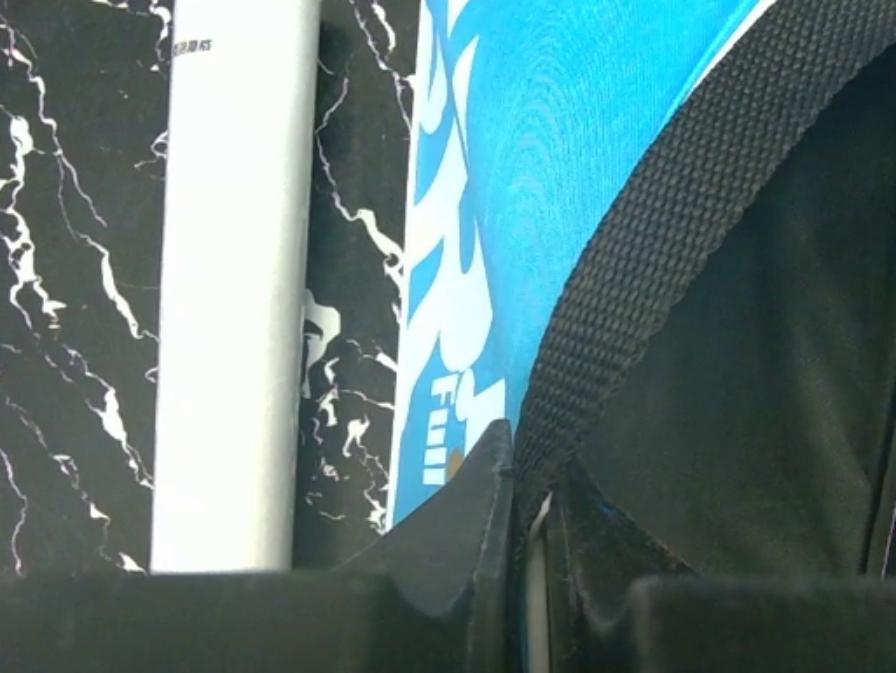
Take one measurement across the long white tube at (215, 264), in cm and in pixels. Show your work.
Physical size ≈ 6.3 cm
Opposite edges: (161, 261), (304, 269)
Size in the image = √((304 − 161)² + (269 − 261)²) = 143 px
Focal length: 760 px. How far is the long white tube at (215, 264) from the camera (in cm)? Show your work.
Depth = focal length × physical size / size in the image = 760 × 6.3 / 143 = 33.5 cm
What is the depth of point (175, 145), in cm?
34.2
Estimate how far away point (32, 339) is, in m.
0.414
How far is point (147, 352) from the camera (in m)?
0.407
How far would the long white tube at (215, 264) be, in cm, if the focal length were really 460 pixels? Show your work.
Depth = focal length × physical size / size in the image = 460 × 6.3 / 143 = 20.3 cm
